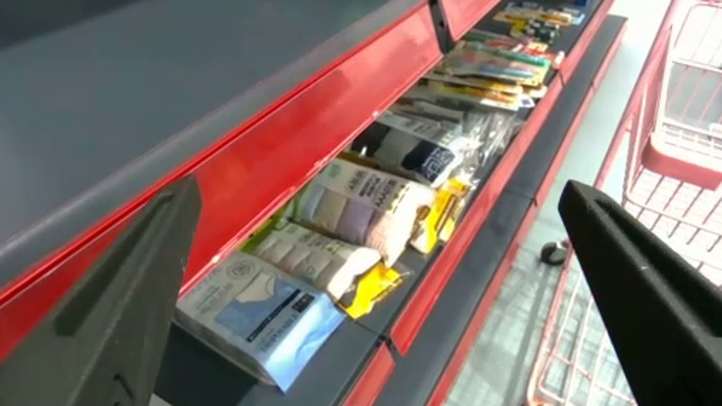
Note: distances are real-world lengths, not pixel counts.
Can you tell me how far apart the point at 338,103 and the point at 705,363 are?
0.198 m

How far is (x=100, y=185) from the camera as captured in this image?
0.163 meters

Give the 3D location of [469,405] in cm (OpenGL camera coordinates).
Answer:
(23.4, -44.2, -100.2)

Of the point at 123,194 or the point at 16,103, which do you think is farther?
the point at 16,103

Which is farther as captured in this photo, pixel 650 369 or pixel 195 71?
pixel 195 71

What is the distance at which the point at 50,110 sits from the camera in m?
0.200

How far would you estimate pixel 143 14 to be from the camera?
0.282 m

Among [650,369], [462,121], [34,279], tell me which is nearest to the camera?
[650,369]

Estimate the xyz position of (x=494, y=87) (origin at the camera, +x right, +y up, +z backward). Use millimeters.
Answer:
(277, 238, -983)

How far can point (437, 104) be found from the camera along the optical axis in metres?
0.903

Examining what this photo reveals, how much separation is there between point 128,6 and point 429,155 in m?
0.479

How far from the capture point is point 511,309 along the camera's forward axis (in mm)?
1187

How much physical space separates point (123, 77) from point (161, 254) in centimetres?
15.6

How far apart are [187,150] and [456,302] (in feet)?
3.102

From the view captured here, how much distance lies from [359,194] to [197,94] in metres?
0.480

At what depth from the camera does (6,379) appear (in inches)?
2.72

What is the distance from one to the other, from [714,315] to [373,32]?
0.226 m

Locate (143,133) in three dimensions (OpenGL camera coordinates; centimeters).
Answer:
(-8.8, 2.8, -18.6)

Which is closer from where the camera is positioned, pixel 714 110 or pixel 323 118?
pixel 323 118

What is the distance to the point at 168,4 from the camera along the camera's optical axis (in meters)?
0.295

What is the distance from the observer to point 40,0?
12.04 inches

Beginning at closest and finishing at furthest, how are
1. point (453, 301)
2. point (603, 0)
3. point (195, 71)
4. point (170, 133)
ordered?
point (170, 133) < point (195, 71) < point (453, 301) < point (603, 0)

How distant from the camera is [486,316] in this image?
115.9 centimetres
